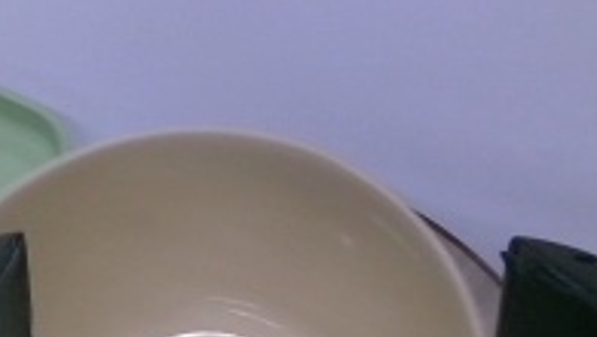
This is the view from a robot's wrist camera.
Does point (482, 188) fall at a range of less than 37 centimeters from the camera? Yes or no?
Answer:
Yes.
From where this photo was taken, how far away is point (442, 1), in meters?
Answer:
Approx. 0.30 meters.
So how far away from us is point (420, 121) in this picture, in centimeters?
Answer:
Approx. 26 centimeters.
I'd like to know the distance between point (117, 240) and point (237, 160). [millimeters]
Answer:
Approx. 37 millimeters.
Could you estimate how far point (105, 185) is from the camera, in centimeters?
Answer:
Approx. 16 centimeters.
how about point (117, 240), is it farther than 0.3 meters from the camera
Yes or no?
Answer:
No.
